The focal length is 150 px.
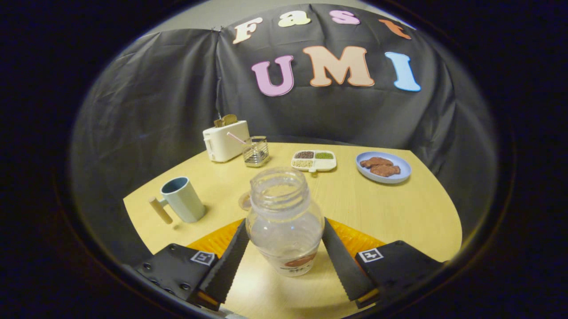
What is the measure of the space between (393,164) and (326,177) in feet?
0.861

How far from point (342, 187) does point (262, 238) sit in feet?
0.994

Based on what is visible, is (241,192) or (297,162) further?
(297,162)

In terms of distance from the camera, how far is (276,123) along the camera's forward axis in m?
0.908

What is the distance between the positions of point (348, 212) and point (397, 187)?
184mm

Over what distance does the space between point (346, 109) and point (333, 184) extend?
526 millimetres

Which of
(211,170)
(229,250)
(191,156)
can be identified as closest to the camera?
(229,250)

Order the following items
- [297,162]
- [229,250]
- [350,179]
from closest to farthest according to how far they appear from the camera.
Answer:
[229,250]
[350,179]
[297,162]

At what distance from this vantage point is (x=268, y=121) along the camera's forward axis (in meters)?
0.924

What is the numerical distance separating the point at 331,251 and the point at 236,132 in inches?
26.31

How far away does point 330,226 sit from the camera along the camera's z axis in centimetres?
12.3

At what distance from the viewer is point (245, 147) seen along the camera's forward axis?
1.681ft

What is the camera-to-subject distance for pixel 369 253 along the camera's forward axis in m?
0.064

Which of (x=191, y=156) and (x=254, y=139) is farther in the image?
(x=191, y=156)

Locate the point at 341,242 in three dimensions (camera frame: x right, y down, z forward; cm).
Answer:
(4.2, 6.9, 9.2)

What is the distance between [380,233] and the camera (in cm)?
21.2

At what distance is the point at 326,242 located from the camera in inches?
4.51

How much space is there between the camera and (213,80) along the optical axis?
2.896ft

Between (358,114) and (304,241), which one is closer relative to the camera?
(304,241)

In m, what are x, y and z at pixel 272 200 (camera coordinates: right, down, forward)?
(-0.010, 0.027, 0.091)

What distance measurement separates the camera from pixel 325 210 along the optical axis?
11.68 inches

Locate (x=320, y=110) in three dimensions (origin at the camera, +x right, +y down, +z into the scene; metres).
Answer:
(0.179, -0.347, 0.733)

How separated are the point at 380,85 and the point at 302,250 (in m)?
0.809
